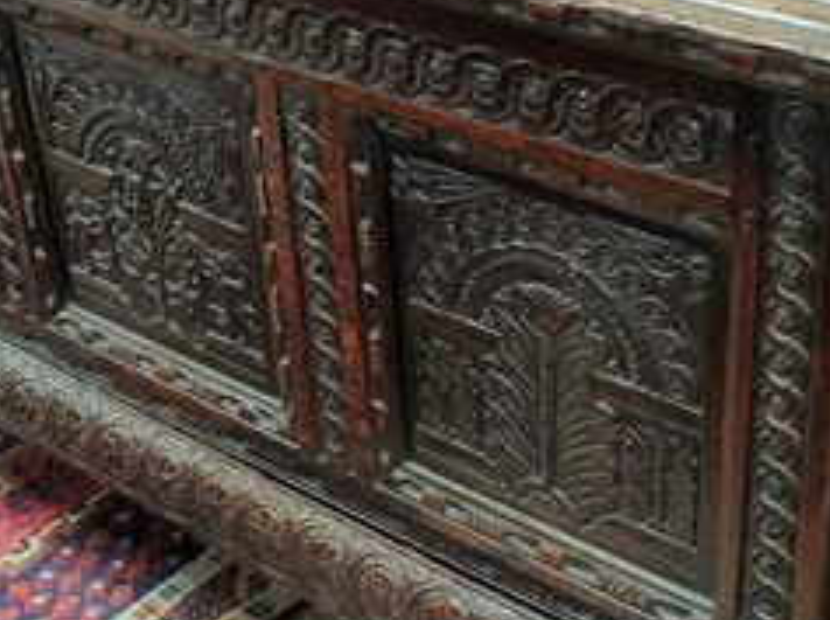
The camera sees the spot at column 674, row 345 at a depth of 1.75 meters.
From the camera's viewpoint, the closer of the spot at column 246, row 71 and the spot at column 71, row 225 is the spot at column 246, row 71.
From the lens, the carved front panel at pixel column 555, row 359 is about 1.83 meters away.
